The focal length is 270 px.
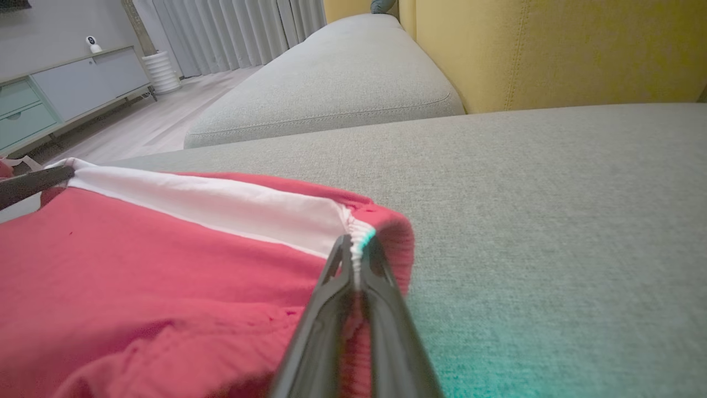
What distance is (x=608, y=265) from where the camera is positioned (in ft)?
0.376

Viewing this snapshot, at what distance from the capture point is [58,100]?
1753 millimetres

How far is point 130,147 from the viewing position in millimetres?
1596

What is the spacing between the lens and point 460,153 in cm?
20.5

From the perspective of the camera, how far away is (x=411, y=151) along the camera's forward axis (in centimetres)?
21.9

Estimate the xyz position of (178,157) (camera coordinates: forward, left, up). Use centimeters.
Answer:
(30.4, 19.8, 7.2)

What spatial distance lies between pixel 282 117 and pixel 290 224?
16.26 inches

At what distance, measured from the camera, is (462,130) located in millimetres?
245

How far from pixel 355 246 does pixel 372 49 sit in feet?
2.623

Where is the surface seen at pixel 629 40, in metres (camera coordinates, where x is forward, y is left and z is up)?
(0.312, -0.341, 0.224)

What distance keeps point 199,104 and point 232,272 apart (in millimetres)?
2543

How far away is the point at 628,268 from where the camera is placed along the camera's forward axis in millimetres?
112

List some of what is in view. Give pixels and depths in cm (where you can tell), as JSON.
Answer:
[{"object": "garment", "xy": [155, 276], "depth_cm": 14.0}, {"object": "gathered red hem", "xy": [392, 238]}, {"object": "yellow backrest", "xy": [552, 50], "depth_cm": 33.9}, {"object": "pale cabinet", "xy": [56, 94], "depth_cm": 173.7}]

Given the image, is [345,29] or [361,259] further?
[345,29]

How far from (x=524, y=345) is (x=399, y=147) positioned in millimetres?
171

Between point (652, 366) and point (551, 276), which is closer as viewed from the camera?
point (652, 366)

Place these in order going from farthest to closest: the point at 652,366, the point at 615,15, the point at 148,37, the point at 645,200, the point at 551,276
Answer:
the point at 148,37 → the point at 615,15 → the point at 645,200 → the point at 551,276 → the point at 652,366

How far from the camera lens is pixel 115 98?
2.189m
